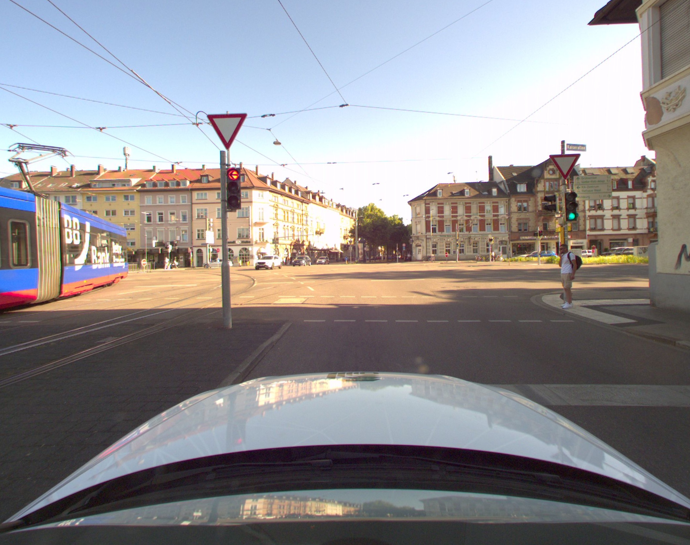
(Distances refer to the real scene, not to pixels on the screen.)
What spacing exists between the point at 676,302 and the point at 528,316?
3094 millimetres

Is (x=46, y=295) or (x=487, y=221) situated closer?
(x=46, y=295)

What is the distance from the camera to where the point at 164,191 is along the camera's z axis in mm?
57804

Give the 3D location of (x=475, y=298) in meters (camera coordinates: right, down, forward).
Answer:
(4.19, 0.81, 10.15)

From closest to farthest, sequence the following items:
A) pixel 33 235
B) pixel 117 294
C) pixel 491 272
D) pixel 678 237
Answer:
pixel 678 237 < pixel 33 235 < pixel 117 294 < pixel 491 272

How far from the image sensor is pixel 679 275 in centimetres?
695

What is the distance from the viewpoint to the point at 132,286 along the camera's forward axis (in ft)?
54.3

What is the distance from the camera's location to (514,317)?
733cm

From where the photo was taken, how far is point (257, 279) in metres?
18.6

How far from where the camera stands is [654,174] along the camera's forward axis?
23.7 feet

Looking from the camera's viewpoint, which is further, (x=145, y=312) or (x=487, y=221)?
(x=487, y=221)

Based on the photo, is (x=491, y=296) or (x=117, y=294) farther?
(x=117, y=294)

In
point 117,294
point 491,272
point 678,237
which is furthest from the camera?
point 491,272

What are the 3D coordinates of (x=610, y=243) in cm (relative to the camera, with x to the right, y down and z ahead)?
(4774, -521, 5608)

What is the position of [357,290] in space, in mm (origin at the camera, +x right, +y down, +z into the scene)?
(510, 668, 12735)

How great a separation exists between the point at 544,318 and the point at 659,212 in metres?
3.78

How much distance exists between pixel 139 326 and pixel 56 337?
125cm

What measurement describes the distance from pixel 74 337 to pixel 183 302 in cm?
436

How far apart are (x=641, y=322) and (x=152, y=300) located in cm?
1319

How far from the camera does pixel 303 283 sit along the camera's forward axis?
15.3 m

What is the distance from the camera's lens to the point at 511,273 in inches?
790

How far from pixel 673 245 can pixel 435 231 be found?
57.1m

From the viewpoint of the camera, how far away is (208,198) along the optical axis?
57726 mm
